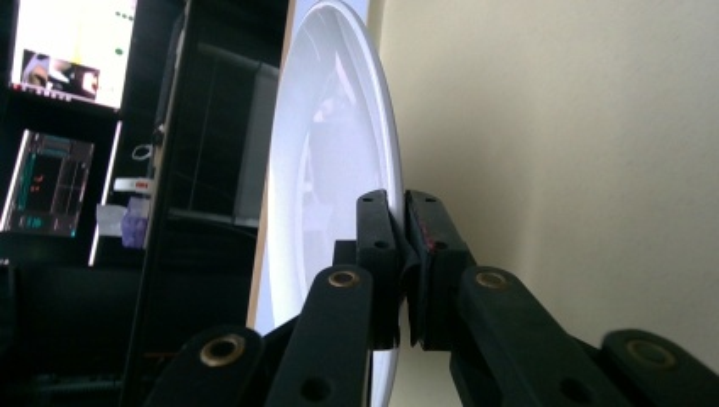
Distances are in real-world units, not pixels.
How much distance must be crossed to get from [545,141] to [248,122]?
171.2 cm

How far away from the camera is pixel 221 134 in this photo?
5.519 feet

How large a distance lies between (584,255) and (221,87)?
1.769 metres

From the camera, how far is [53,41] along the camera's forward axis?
4.557 ft

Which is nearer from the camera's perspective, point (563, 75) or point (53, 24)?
point (563, 75)

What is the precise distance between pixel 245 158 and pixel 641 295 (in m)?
1.735

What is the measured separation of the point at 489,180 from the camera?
0.673 ft

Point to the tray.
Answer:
(331,146)

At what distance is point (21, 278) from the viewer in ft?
4.272

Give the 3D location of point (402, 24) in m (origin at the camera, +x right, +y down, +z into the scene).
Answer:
(0.034, -0.145, 0.296)

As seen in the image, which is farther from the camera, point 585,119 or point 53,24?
point 53,24

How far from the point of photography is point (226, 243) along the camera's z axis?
1.670m

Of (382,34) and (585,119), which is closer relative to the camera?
(585,119)

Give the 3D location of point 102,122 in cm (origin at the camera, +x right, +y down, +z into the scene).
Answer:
(-102.0, -32.1, 144.7)

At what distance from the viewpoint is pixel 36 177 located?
130.0cm

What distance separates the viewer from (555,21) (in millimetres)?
186

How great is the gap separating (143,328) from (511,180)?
1203mm

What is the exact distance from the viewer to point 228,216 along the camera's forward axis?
167.7cm
